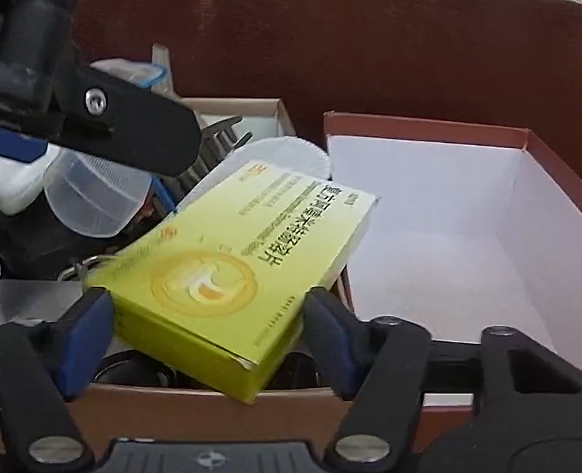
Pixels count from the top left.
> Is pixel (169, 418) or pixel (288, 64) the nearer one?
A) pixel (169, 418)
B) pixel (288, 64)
A
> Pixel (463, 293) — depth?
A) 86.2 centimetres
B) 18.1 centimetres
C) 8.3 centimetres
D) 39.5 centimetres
D
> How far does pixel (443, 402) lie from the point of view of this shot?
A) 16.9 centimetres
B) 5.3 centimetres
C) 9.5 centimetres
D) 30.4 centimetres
A
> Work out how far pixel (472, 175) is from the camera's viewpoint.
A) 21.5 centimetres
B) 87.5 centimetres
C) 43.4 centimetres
C
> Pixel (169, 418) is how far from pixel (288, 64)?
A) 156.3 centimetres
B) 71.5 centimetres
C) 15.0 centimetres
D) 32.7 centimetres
D
